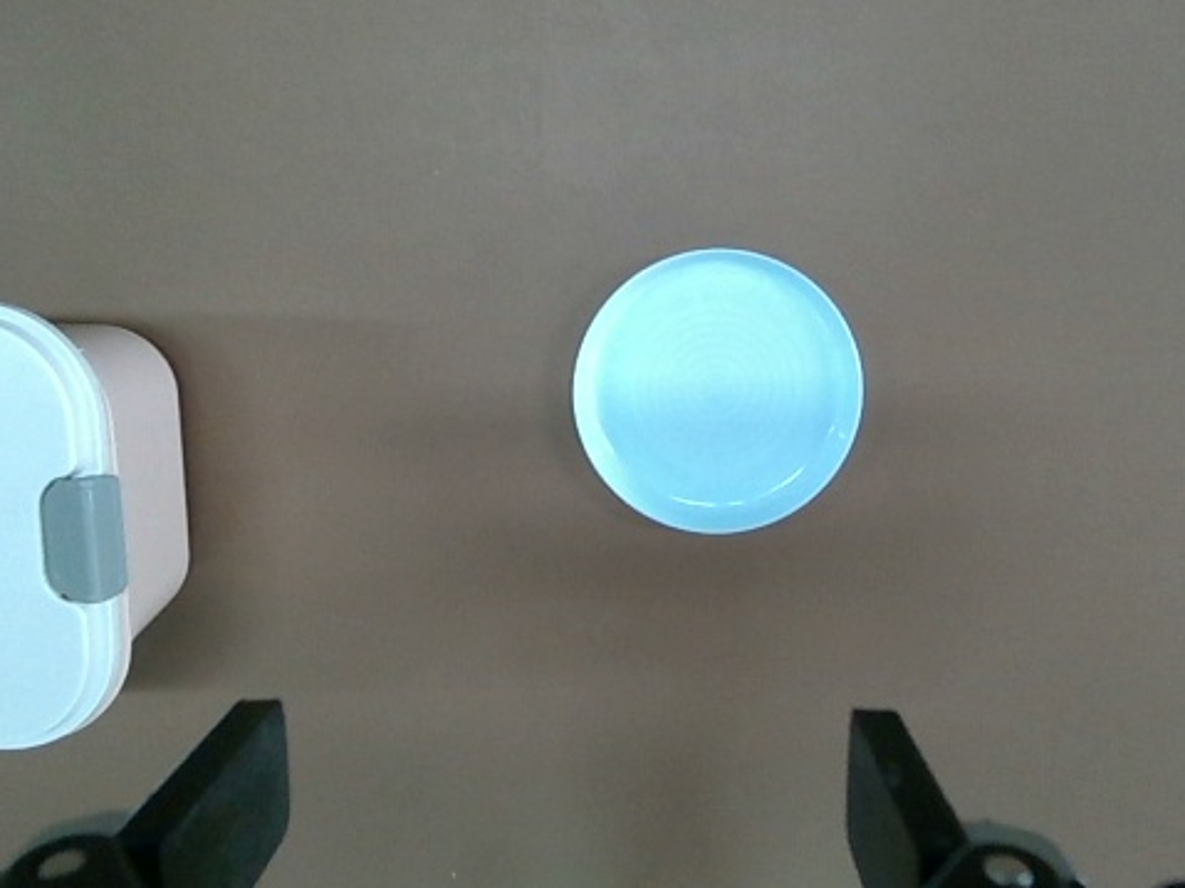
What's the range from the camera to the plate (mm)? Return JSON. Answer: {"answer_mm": 623}
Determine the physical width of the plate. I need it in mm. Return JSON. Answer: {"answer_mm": 185}
